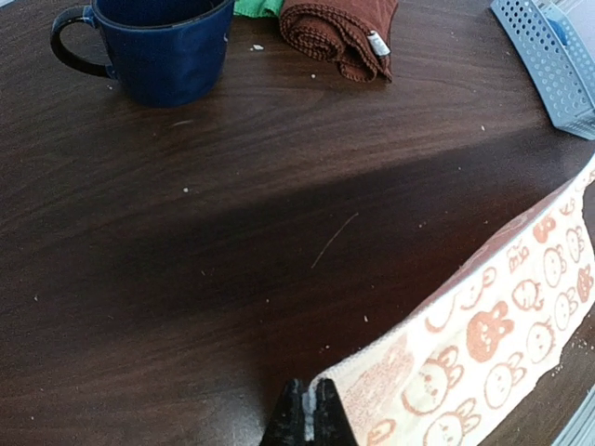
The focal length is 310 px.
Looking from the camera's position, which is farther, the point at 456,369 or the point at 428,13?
the point at 428,13

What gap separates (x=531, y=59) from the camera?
0.357 metres

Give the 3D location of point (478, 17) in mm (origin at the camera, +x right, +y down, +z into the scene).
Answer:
(284, -354, 376)

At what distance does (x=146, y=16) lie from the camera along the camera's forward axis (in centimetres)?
16.8

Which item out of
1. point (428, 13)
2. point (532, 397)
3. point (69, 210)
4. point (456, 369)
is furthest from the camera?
point (428, 13)

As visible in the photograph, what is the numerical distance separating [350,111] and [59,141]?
23.3 cm

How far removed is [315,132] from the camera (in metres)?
0.234

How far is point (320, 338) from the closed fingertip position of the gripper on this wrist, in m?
0.111

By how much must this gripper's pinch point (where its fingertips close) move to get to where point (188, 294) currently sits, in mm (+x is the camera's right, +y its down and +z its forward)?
(-74, -15, 91)

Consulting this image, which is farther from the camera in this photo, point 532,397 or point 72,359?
point 532,397

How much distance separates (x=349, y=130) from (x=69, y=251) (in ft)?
0.742

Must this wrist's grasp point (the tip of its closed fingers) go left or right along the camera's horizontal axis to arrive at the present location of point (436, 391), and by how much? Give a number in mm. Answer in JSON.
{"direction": "right", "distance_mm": 104}

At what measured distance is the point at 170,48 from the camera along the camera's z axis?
14.1cm

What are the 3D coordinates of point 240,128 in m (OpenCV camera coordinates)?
(-0.047, -0.076, 0.217)

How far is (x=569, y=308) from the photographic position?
29.2 centimetres

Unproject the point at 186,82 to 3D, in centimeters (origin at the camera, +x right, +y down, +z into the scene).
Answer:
(-7.8, -9.9, 18.0)

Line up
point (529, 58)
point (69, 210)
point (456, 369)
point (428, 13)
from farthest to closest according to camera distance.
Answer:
point (529, 58) → point (428, 13) → point (456, 369) → point (69, 210)

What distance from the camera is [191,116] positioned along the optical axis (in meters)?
0.208

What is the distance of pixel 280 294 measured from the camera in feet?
0.659

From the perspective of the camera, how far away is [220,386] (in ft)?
0.583

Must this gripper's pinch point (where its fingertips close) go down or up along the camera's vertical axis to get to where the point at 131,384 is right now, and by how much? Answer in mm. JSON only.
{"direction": "down", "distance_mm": 43}

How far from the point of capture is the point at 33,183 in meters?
0.163

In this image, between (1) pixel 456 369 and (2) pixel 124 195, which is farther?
(1) pixel 456 369

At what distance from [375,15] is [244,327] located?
27.3cm

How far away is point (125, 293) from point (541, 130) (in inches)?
20.59

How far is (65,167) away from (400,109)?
0.923 feet

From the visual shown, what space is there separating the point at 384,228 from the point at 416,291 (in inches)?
2.19
